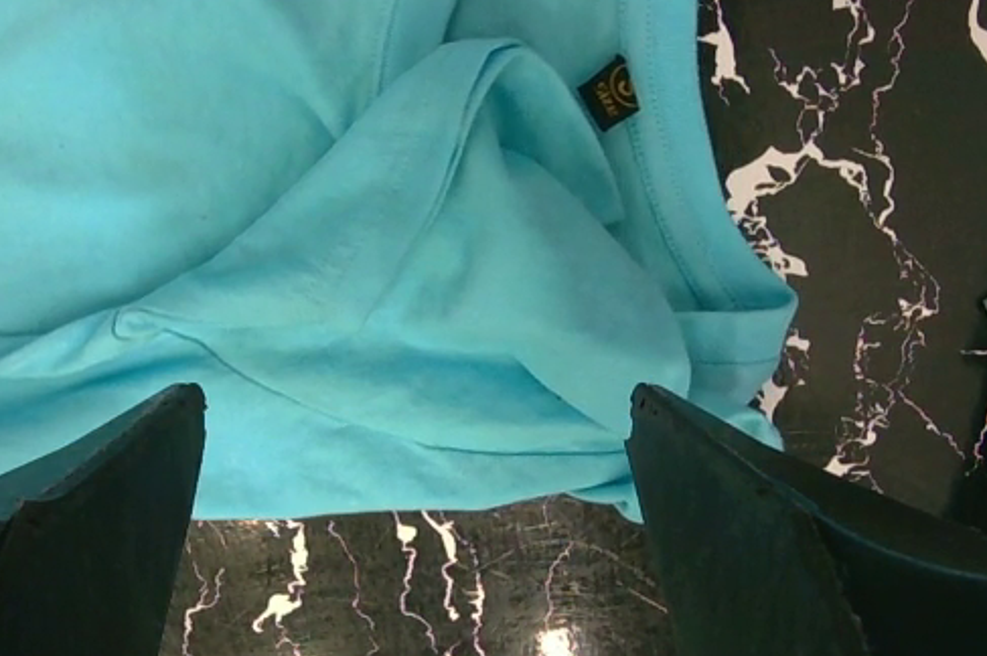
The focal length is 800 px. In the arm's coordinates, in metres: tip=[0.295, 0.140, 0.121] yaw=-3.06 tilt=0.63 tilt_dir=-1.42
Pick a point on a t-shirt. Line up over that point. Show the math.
T-shirt: at (155, 100)
Where the gripper would land: (431, 303)
Gap right in the image ~ -0.086 m
Gap up in the image ~ 0.058 m
Image right, in the arm's axes = (cos(yaw), sin(yaw)) = (cos(-3.06), sin(-3.06)) = (-0.997, -0.082)
Image up, in the arm's axes = (-sin(yaw), cos(yaw)) = (0.082, -0.997)
Move = gap right * image right + gap up * image up = -0.086 * (-0.997, -0.082) + 0.058 * (0.082, -0.997) = (0.090, -0.051) m
Target = tip + move = (0.295, 0.140) + (0.090, -0.051) = (0.385, 0.089) m
Length of the move = sqrt(0.090**2 + (-0.051)**2) = 0.103 m
Already lined up (within 0.02 m)? 0.103 >= 0.02, so no
